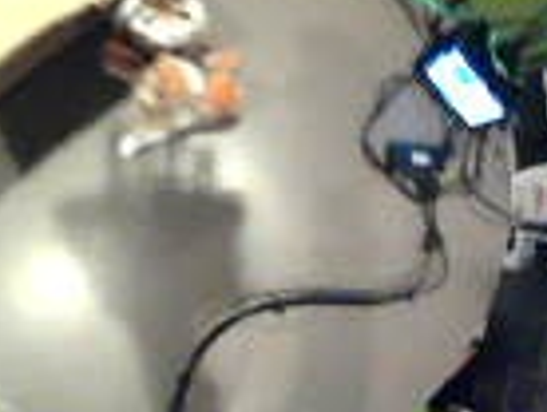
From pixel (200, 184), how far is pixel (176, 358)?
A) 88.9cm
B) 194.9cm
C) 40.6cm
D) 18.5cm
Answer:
D
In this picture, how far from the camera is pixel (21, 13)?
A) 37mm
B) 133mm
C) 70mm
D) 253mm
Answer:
B
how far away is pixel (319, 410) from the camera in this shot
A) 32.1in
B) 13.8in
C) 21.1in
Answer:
B
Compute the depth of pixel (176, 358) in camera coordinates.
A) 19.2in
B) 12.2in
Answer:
B
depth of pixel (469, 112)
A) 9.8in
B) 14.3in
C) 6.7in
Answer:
B
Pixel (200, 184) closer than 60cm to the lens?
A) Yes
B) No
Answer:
A
